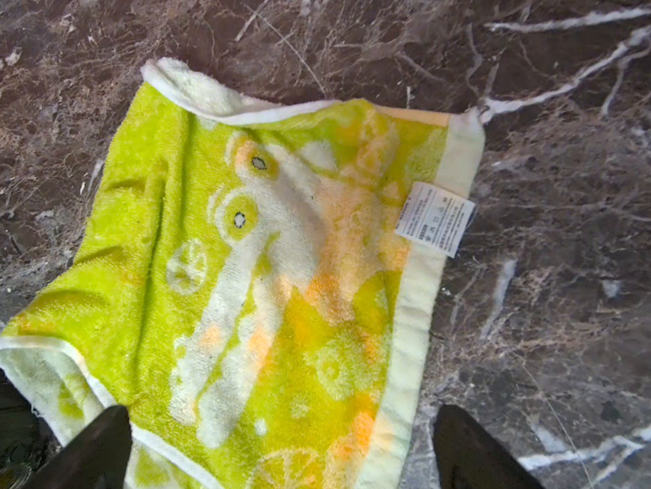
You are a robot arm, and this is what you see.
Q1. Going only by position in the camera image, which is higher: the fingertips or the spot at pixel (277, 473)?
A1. The fingertips are higher in the camera image.

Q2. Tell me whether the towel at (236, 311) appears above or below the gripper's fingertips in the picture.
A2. In the picture, the towel at (236, 311) is above the gripper's fingertips.

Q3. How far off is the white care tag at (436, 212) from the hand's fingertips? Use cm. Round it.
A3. About 15 centimeters straight-line.

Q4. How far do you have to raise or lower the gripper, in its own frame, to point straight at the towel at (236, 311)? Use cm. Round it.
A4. It's 5 centimeters down.

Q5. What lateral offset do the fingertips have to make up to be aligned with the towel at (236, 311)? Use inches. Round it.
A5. I'd say 1 inch left.

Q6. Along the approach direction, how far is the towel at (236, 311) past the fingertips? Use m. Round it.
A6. Looks like 0.10 meters.

